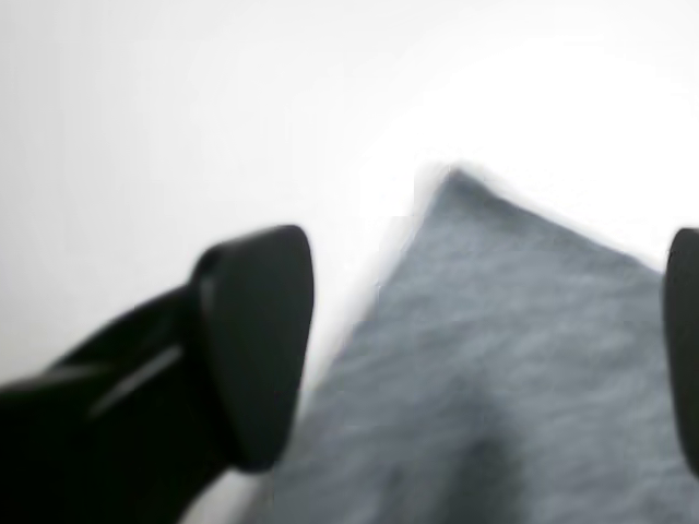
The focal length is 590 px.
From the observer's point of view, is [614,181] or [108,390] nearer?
[108,390]

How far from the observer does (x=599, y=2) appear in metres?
0.238

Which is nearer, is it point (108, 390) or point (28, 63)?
point (108, 390)

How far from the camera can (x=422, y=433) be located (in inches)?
7.30

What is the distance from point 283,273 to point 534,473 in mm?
121

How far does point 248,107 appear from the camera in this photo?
0.742 ft

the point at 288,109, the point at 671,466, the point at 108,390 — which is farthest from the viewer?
the point at 288,109

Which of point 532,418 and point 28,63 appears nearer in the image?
point 532,418

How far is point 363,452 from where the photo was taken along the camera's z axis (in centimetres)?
18.5

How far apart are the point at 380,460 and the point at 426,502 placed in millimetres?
19

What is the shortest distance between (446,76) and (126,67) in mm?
111

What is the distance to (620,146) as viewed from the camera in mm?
215

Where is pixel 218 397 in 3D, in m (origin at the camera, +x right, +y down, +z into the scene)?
(-0.016, 0.018, 0.082)

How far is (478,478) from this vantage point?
0.179 meters

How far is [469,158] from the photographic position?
0.709 ft

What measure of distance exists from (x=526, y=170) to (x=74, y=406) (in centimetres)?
18.0

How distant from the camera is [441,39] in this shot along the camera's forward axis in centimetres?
23.4

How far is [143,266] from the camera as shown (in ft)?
0.684

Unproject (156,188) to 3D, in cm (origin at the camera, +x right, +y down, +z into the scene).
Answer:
(-6.0, -2.4, 21.7)

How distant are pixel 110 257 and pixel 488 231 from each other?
122 mm

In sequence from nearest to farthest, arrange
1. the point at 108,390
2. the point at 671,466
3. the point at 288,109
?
the point at 108,390 < the point at 671,466 < the point at 288,109

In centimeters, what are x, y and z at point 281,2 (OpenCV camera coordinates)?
(-2.3, -9.6, 24.0)

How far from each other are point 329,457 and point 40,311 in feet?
0.320
